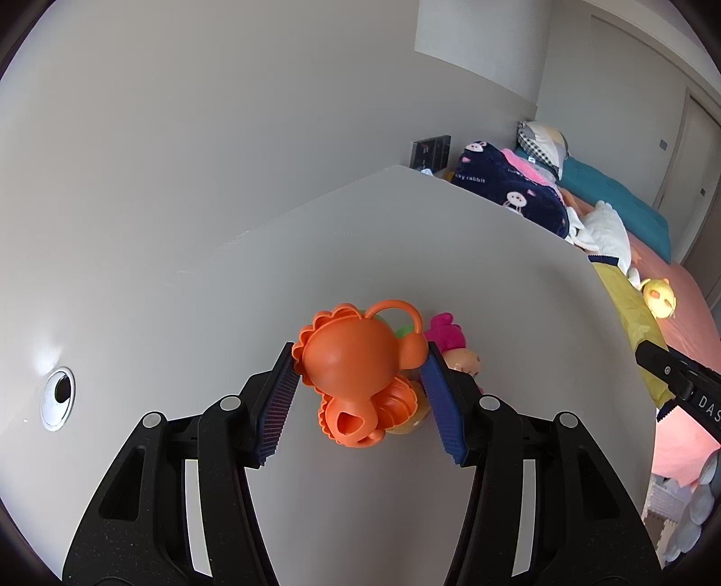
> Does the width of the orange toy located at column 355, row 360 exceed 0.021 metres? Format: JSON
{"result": true}
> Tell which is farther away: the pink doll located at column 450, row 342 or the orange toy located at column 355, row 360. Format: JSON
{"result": "pink doll"}
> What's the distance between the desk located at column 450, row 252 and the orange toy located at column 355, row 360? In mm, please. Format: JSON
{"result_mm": 225}
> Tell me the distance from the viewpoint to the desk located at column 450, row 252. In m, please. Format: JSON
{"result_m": 0.288}
